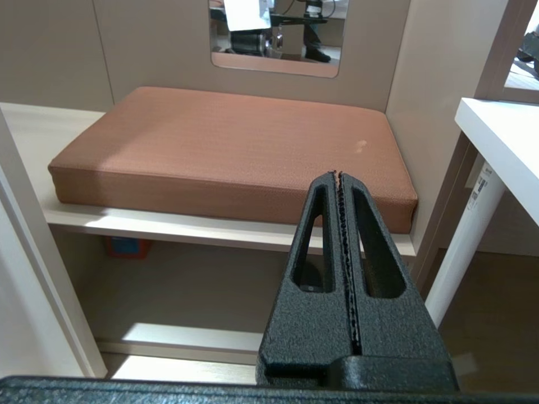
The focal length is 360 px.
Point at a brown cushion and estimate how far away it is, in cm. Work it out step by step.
Pixel: (232, 146)
Edge pixels: (72, 141), (407, 172)
Size in the image = √((407 - 72)² + (172 - 141)²) = 336 px
True size ≈ 66.4 cm
Distance from the camera = focal length · true size / size in the image = 360 · 66.4 / 336 = 71.1 cm
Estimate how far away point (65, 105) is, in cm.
104.9
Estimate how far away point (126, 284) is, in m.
0.979
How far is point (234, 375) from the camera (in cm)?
88.3
